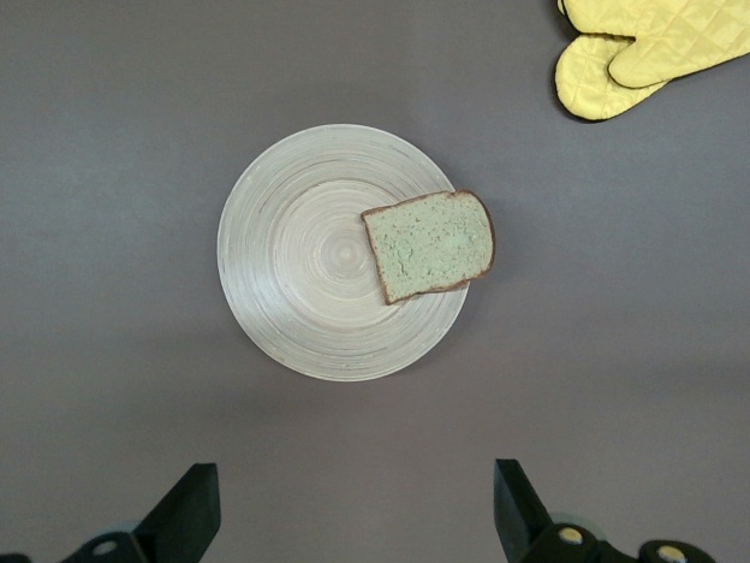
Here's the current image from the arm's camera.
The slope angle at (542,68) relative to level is 0°.
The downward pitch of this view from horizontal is 84°.
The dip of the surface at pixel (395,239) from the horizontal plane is 17°.
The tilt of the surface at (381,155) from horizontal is 24°.
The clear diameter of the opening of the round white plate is 27.8 cm.
